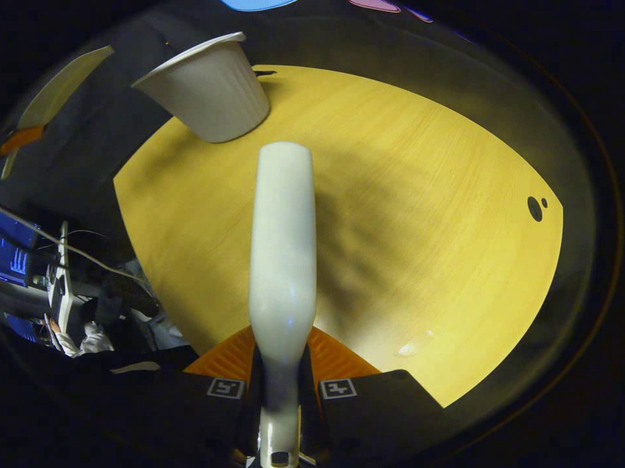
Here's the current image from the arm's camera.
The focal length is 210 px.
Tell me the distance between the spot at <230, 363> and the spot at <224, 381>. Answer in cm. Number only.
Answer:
2.3
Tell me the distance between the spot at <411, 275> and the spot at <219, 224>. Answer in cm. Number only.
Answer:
21.8
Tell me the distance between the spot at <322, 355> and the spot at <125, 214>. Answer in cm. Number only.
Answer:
41.7
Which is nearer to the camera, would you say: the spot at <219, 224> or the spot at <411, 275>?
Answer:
spot at <411, 275>
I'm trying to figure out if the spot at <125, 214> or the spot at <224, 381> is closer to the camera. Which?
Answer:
spot at <224, 381>
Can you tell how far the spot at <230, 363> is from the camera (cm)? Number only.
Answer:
7.9
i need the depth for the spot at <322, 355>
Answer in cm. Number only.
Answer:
9.6
